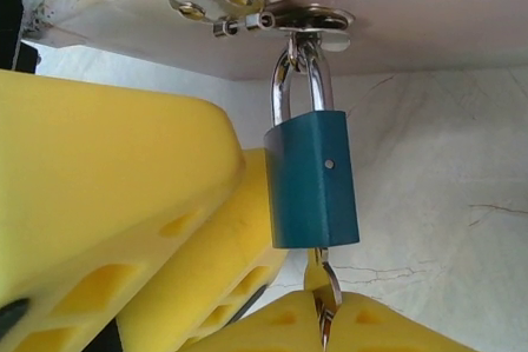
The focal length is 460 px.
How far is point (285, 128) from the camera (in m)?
0.094
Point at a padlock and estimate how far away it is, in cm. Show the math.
Location: (310, 173)
Edge pixels: (298, 42), (317, 247)
Size in the image = √((317 - 298)² + (247 - 42)²) = 206 px
Real size ≈ 4.2 cm
Distance = focal length × real size / size in the image = 460 × 4.2 / 206 = 9.4 cm
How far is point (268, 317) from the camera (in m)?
0.080
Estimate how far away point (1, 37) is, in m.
0.135
